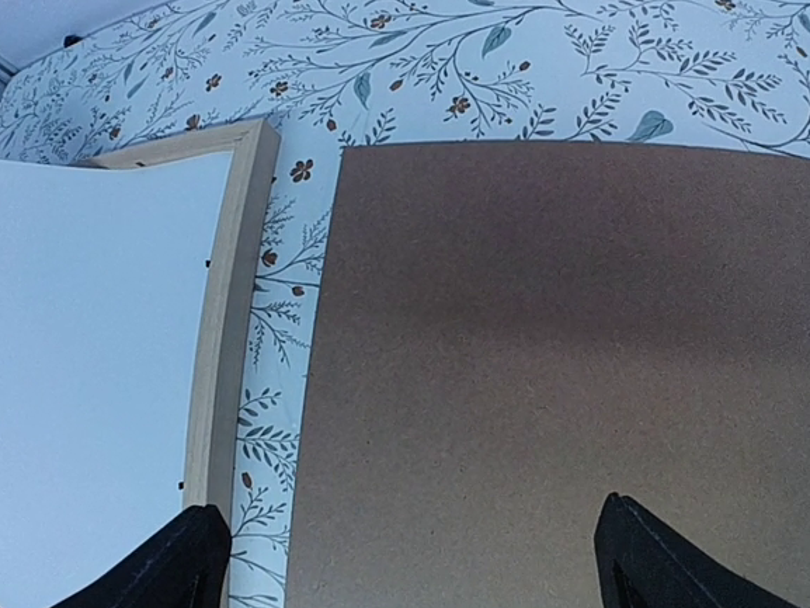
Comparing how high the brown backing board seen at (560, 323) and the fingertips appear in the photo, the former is higher.
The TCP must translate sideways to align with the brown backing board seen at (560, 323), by 8 cm to the right.
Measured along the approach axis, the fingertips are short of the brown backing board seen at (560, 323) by 14 cm.
